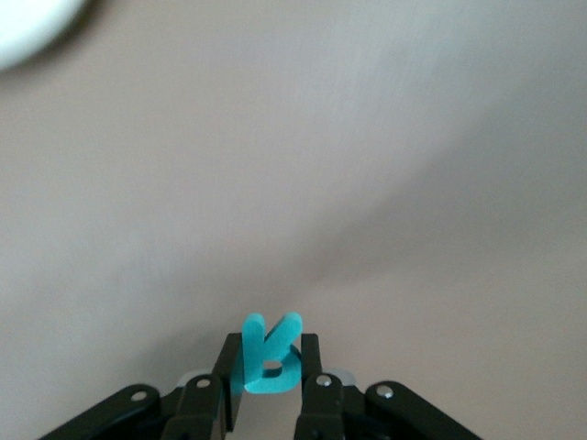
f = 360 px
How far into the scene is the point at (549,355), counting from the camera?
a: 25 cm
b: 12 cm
a
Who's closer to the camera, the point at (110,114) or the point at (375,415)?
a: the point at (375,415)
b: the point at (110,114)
a
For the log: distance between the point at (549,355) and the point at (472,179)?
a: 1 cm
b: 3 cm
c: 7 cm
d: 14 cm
d
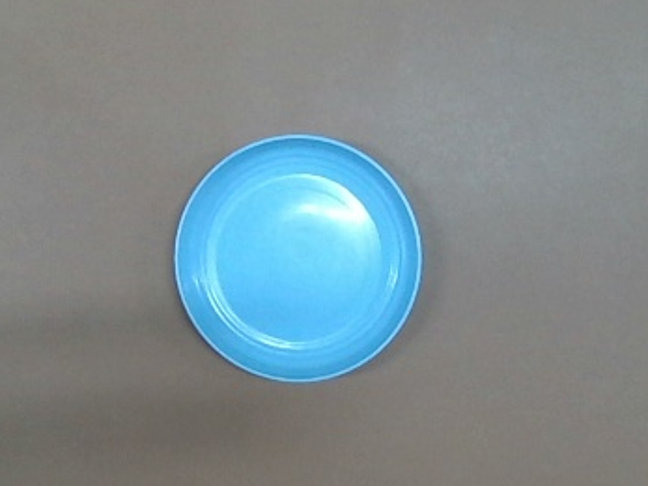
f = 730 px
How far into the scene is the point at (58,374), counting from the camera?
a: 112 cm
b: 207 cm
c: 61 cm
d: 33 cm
c
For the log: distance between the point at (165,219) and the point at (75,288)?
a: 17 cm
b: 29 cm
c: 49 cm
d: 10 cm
d
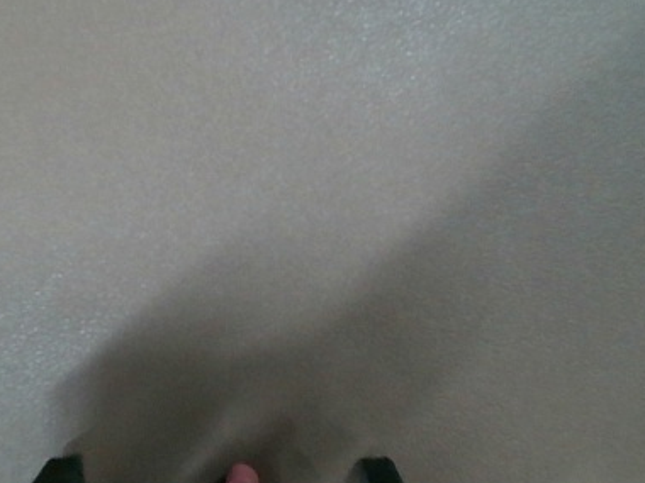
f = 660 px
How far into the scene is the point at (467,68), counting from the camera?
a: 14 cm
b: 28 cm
a
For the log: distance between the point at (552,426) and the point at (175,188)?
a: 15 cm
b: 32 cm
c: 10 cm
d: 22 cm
c
